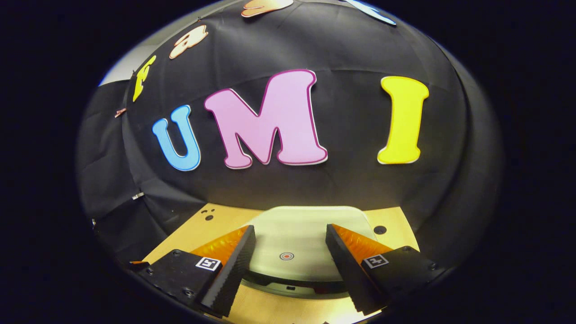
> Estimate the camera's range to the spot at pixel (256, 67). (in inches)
11.5 in
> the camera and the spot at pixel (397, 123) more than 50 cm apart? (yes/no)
No
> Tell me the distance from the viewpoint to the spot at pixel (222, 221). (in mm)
677 mm
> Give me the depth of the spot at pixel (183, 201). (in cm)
80.3 cm
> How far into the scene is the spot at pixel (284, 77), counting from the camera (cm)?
29.4 cm
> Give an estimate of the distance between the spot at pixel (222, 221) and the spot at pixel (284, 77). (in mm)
783 mm
